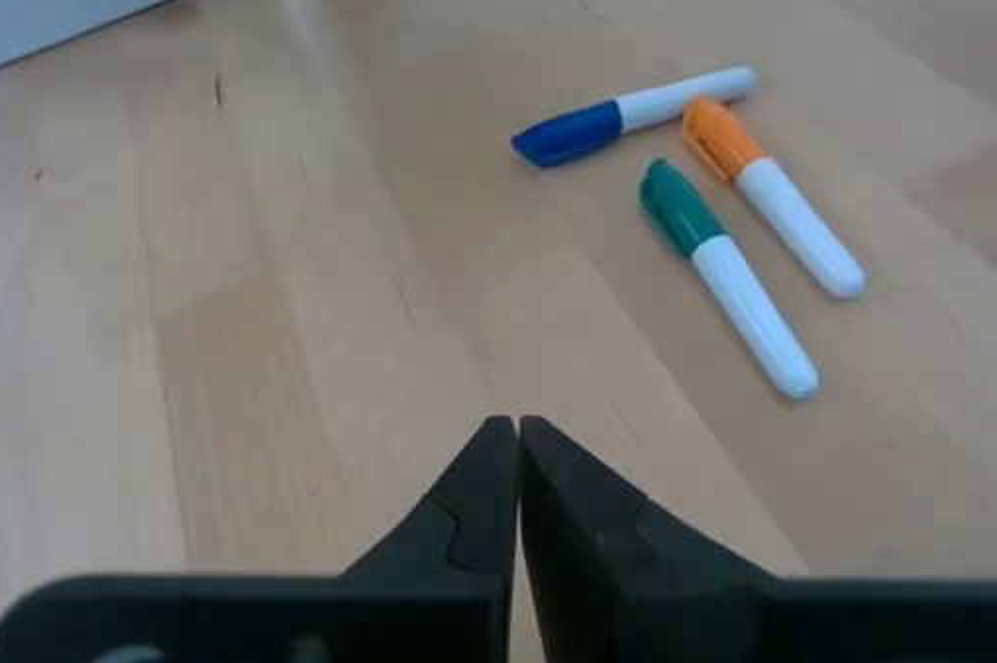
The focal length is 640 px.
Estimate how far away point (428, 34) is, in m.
0.289
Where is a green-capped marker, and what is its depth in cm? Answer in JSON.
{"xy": [674, 206], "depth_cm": 19.6}
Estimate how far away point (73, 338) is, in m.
0.228
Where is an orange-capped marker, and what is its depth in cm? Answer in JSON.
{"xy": [719, 138], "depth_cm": 21.0}
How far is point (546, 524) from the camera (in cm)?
8.4
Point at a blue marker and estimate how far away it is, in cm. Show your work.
Location: (583, 130)
Endpoints: (522, 154), (750, 68)
Apparent size = sqrt((750 - 522)^2 + (154 - 68)^2) = 244 px
Real size ≈ 8.9 cm
Distance = focal length * real size / apparent size = 640 * 8.9 / 244 = 23.3 cm
